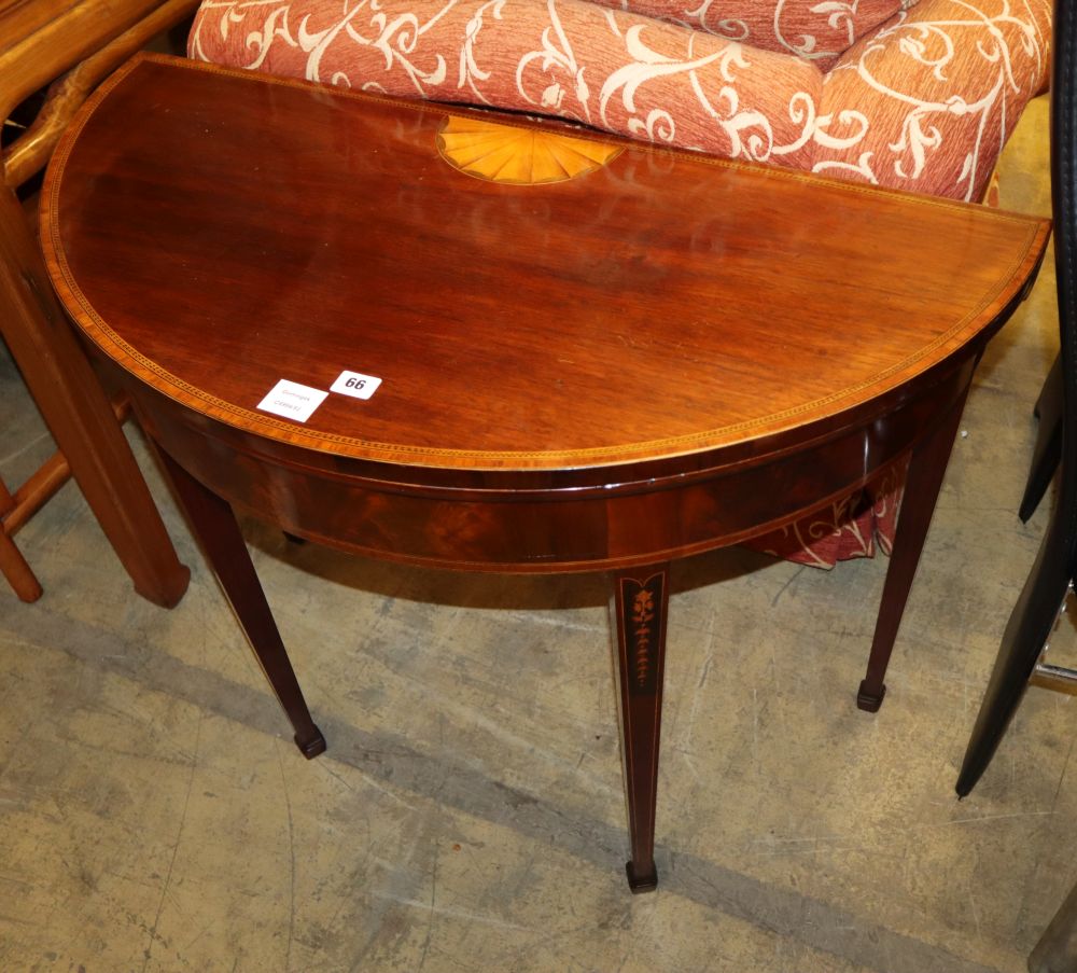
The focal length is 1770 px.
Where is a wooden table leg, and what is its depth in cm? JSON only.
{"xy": [640, 706], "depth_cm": 178.3}
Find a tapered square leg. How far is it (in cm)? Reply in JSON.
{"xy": [908, 545], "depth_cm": 198.4}
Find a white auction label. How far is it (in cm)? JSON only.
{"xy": [293, 400], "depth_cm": 158.4}
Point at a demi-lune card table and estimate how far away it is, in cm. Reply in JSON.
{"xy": [509, 343], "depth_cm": 162.3}
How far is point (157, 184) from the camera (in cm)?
184.5
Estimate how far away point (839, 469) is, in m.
1.619
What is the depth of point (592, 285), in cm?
167.3
